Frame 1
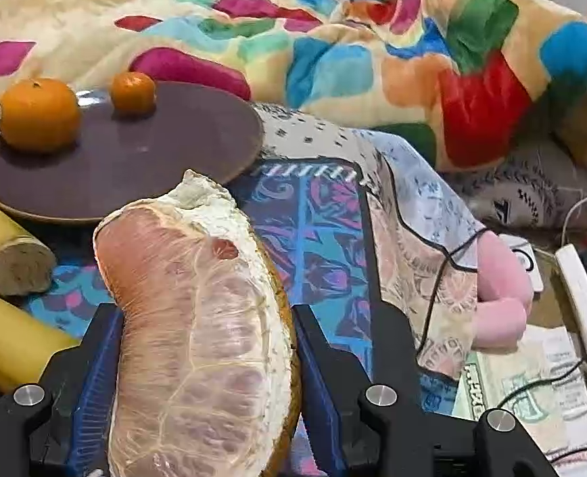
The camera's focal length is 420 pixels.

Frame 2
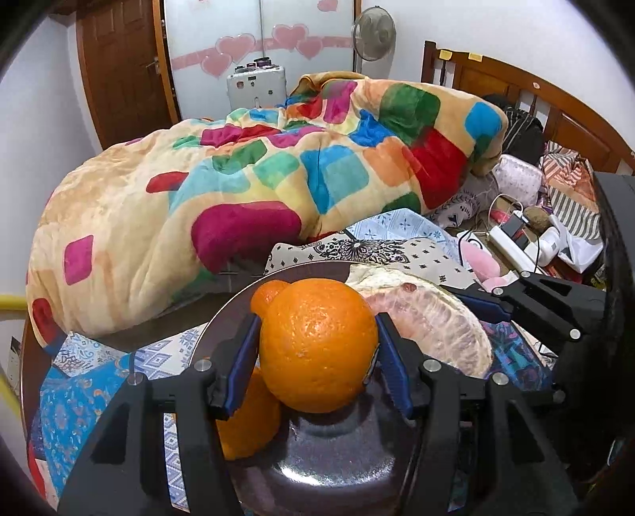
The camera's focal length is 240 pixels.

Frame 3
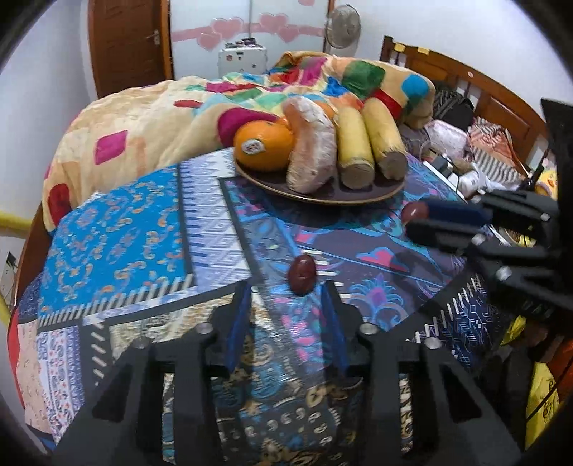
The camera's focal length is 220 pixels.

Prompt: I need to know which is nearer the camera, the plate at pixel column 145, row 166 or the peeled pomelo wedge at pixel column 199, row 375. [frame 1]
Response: peeled pomelo wedge

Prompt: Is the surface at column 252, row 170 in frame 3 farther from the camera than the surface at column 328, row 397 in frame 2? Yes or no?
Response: Yes

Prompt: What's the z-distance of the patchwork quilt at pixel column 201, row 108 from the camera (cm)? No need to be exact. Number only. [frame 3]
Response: 41

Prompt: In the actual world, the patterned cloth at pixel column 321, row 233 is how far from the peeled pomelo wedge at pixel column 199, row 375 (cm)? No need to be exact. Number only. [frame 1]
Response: 14

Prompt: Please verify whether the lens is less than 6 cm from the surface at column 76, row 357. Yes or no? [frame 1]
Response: No

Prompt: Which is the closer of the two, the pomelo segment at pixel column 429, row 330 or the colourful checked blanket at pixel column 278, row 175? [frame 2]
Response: pomelo segment

